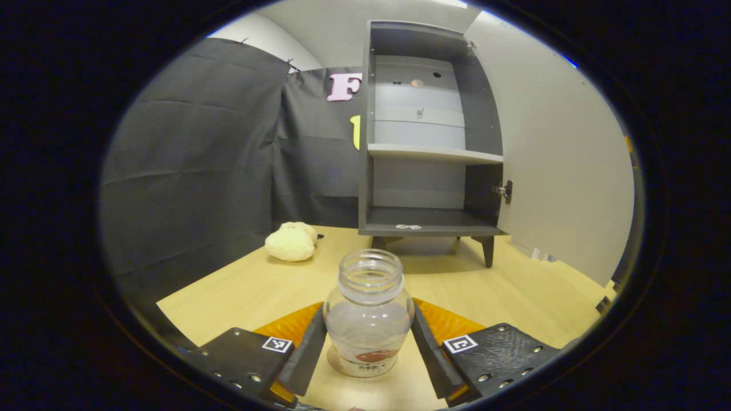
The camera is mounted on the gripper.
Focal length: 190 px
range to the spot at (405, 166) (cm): 63.2
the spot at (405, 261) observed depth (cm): 51.0
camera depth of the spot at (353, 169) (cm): 104.8
